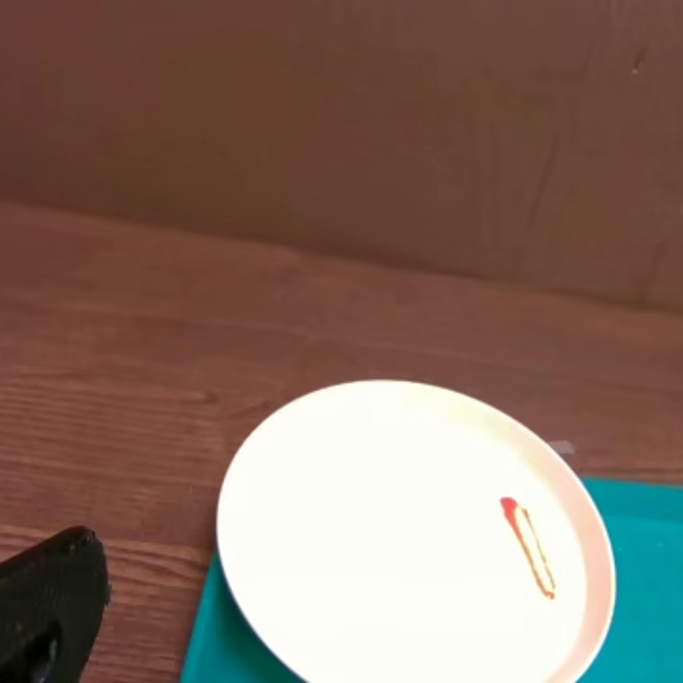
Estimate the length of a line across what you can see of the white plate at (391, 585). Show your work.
Real size ≈ 18.2 cm
Opposite edges: (219, 533), (604, 529)
Apparent size = √((604 - 219)² + (533 - 529)²) = 385 px
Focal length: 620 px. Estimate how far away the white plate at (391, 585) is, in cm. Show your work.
Distance = focal length · real size / apparent size = 620 · 18.2 / 385 = 29.3 cm
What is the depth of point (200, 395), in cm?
38.2
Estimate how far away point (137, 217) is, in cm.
58.7
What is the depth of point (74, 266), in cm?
48.9
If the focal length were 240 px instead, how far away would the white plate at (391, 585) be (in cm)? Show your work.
Distance = focal length · real size / apparent size = 240 · 18.2 / 385 = 11.3 cm
